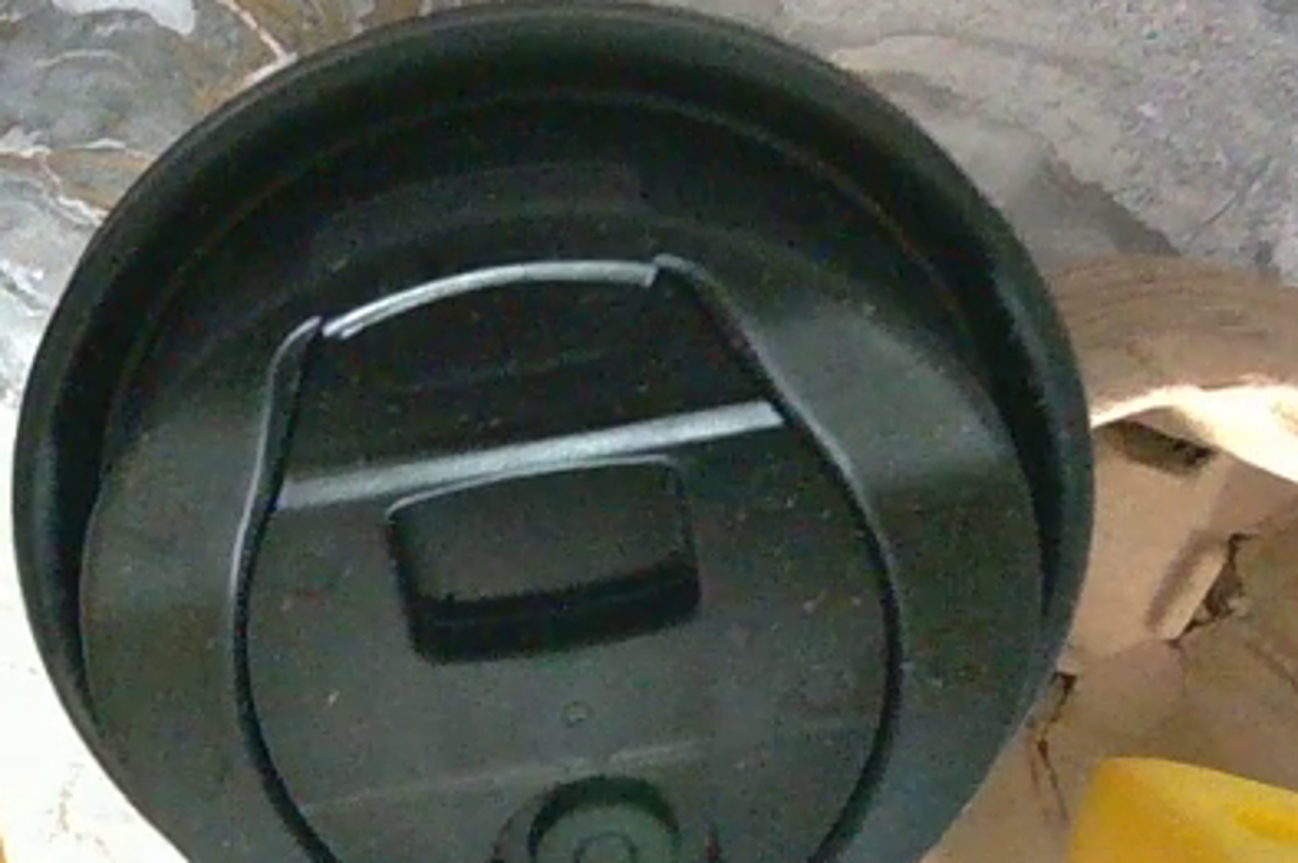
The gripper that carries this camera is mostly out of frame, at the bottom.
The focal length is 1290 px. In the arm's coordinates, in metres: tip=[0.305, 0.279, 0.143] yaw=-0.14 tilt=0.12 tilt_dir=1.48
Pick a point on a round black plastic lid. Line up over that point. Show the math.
Round black plastic lid: pixel (700, 650)
Going straight down, the gripper lands at: (538, 771)
Gap right in the picture ≈ 0.013 m
Gap up in the picture ≈ 0.011 m
Picture right, in the arm's axes = (cos(yaw), sin(yaw)) = (cos(-0.14), sin(-0.14)) = (0.990, -0.140)
Picture up, in the arm's axes = (-sin(yaw), cos(yaw)) = (0.140, 0.990)
Move = gap right × picture right + gap up × picture up = 0.013 × (0.990, -0.140) + 0.011 × (0.140, 0.990) = (0.014, 0.009) m
New position = tip + move = (0.305, 0.279) + (0.014, 0.009) = (0.319, 0.288) m
Distance to move = √(0.014² + 0.009²) = 0.017 m
Lined up to begin with (within 0.02 m)? 0.017 < 0.02, so yes
